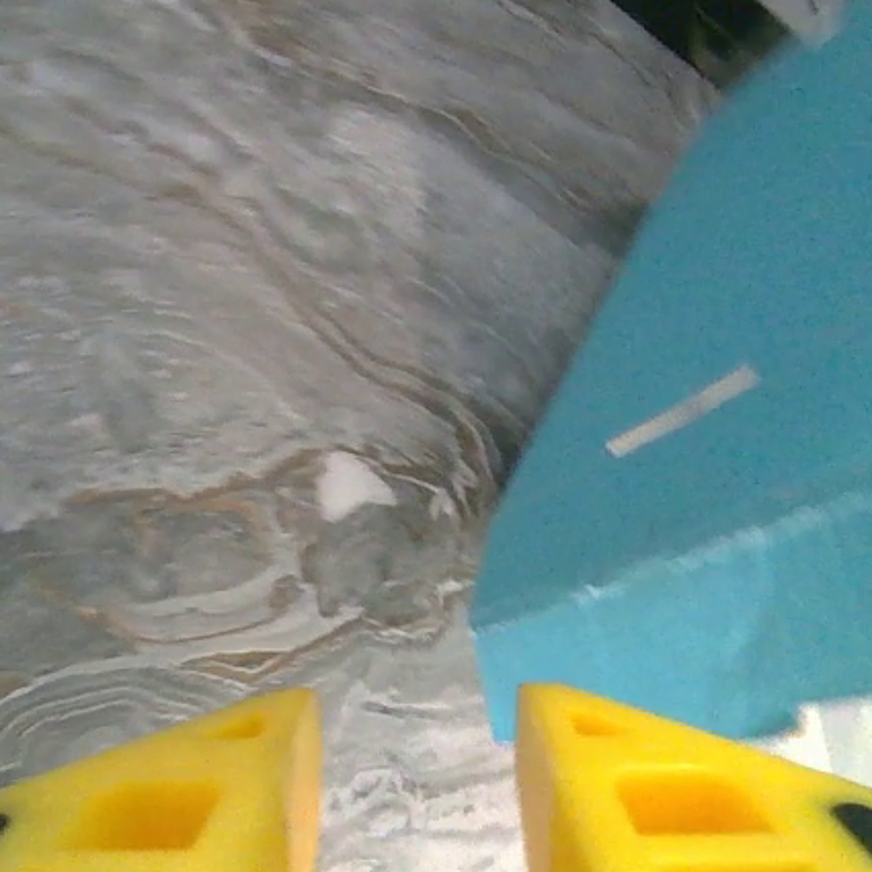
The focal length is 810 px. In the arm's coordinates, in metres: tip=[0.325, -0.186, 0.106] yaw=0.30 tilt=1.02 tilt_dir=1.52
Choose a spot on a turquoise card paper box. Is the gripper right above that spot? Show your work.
Turquoise card paper box: pixel (776, 499)
Spot straight below the gripper: (197, 780)
Gap right in the image ≈ 0.056 m
Gap up in the image ≈ 0.034 m
Image right, in the arm's axes = (cos(yaw), sin(yaw)) = (cos(0.30), sin(0.30)) = (0.955, 0.296)
Image up, in the arm's axes = (-sin(yaw), cos(yaw)) = (-0.296, 0.955)
Move = gap right · image right + gap up · image up = 0.056 · (0.955, 0.296) + 0.034 · (-0.296, 0.955) = (0.043, 0.049) m
Target = tip + move = (0.325, -0.186) + (0.043, 0.049) = (0.368, -0.137) m
Distance to move = √(0.043² + 0.049²) = 0.065 m
Lined up (within 0.02 m)? 0.065 ≥ 0.02, so no
